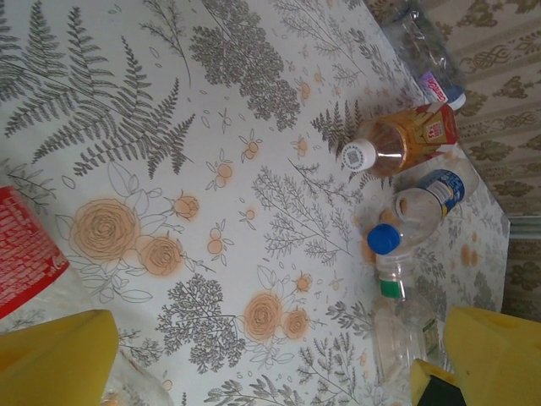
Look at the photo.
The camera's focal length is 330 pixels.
Forward gap along the gripper's pointing direction between gripper tips and the orange-red label at (32, 261), in centimetres? Use a full sentence.
The along-axis distance from the fingertips to the orange-red label at (32, 261) works out to 4.3 cm.

Gripper needs to go left or right to reach the orange-red label at (32, 261)? Use a full sentence.
From the hand's current position, the orange-red label at (32, 261) is to the left.

